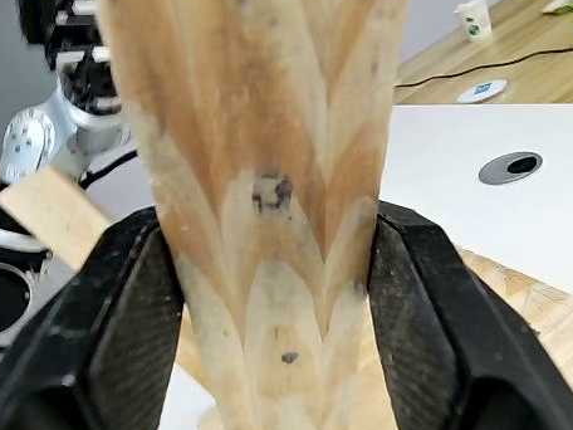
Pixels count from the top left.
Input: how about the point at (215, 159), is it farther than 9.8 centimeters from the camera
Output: Nope
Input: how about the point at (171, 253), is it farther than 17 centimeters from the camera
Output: Nope
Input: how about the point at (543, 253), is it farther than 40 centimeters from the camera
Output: Nope
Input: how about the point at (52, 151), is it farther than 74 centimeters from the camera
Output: Nope
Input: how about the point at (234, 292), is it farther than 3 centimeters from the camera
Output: Yep
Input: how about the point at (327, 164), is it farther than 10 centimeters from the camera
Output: Nope
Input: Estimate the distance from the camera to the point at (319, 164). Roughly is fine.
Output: 7 centimeters
